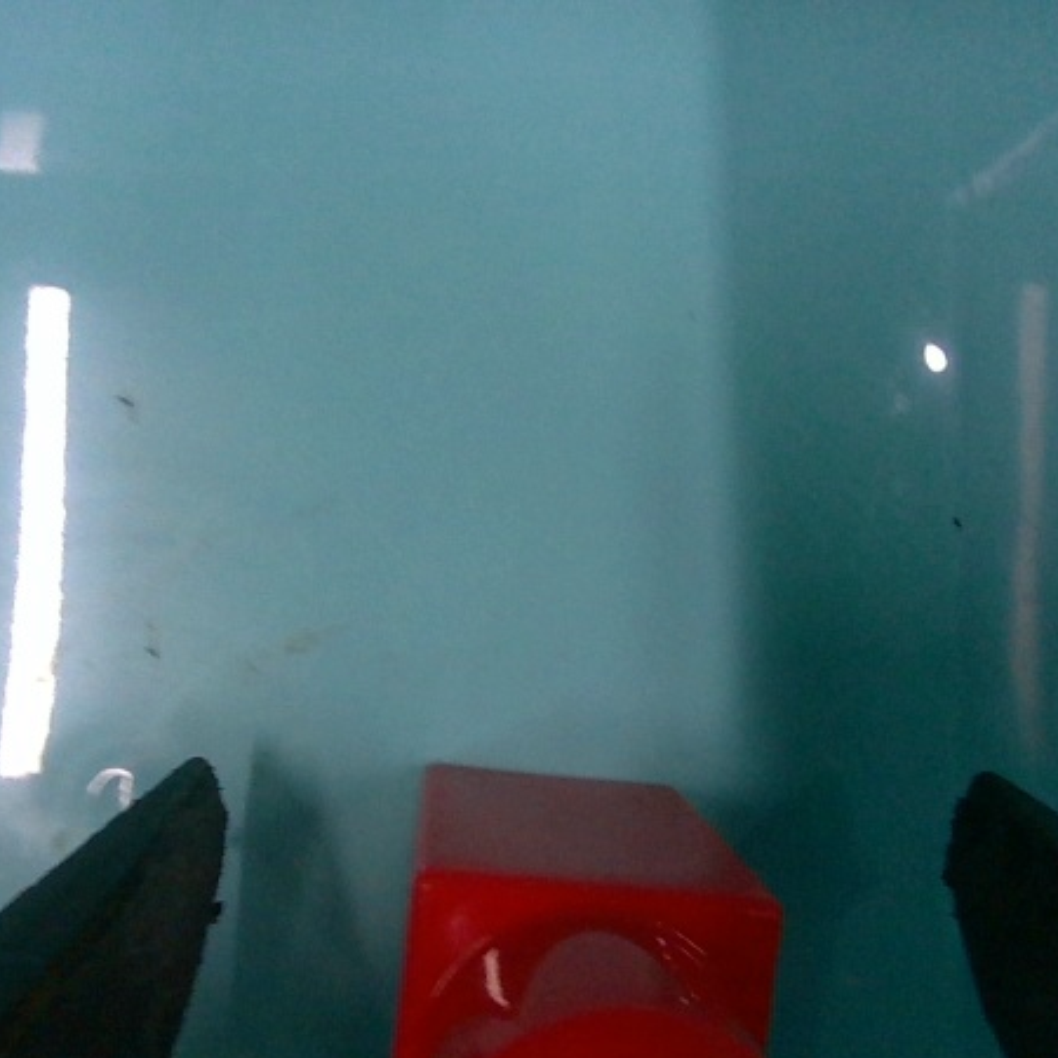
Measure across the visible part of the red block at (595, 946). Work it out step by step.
Physical size ≈ 3.3 cm
Opposite edges: (405, 946), (779, 946)
Size in pixels = 779 - 405 = 374 px
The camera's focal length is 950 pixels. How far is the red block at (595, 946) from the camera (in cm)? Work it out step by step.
Distance from the camera = focal length * physical size / size in pixels = 950 * 3.3 / 374 = 8.4 cm
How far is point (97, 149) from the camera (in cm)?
10.9
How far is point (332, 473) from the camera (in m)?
0.112
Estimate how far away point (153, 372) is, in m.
0.110
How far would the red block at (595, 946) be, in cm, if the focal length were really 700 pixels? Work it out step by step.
Distance from the camera = focal length * physical size / size in pixels = 700 * 3.3 / 374 = 6.2 cm
